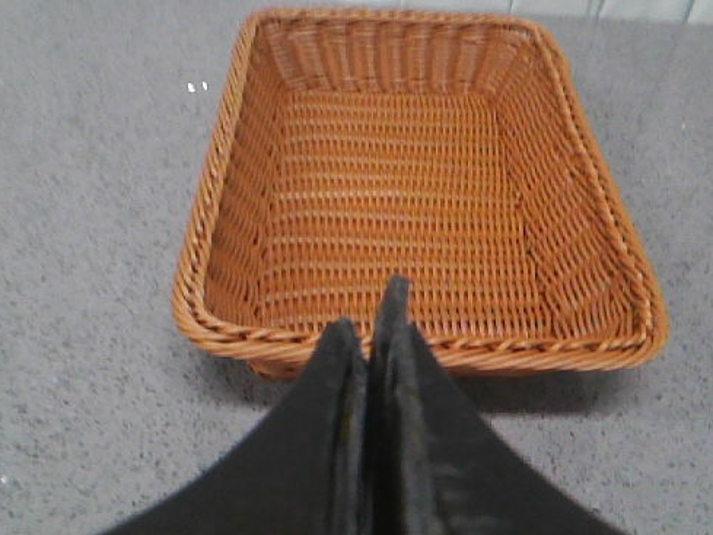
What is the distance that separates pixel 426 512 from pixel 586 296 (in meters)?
0.35

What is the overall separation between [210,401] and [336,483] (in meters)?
0.32

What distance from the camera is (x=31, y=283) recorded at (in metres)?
0.43

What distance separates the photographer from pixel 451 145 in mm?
526

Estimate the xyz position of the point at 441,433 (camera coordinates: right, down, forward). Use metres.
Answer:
(0.009, 0.018, 0.079)

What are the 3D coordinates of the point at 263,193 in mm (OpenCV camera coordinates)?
(-61, -49, 466)

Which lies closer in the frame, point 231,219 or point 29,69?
point 231,219

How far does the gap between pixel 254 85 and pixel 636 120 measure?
12.57 inches

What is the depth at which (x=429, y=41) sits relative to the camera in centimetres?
55.9

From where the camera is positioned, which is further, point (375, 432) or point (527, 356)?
point (527, 356)

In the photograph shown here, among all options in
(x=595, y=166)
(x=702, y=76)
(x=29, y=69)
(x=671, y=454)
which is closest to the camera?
(x=671, y=454)

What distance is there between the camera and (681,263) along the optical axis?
1.542ft

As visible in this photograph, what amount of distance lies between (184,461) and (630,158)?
0.40 metres

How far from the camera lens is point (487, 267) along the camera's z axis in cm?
43.8

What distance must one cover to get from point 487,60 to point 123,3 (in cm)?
36.2

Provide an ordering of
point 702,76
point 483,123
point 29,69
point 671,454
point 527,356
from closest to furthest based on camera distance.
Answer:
1. point 527,356
2. point 671,454
3. point 483,123
4. point 29,69
5. point 702,76

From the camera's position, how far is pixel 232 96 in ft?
1.52

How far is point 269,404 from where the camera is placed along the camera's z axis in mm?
382

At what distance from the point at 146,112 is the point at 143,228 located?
13.5cm

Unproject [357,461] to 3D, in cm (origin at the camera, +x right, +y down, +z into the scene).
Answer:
(0.0, 2.3, 8.8)

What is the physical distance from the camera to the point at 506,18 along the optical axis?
0.56m

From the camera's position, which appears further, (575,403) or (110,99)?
(110,99)

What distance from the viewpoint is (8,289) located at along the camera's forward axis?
1.404ft
